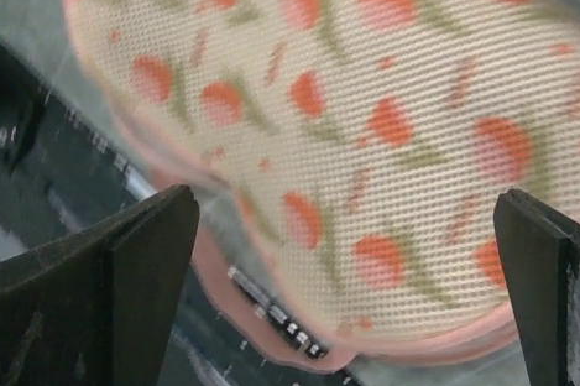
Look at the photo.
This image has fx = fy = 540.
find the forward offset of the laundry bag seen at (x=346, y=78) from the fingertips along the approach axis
9.5 cm
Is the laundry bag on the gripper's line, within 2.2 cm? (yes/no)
No
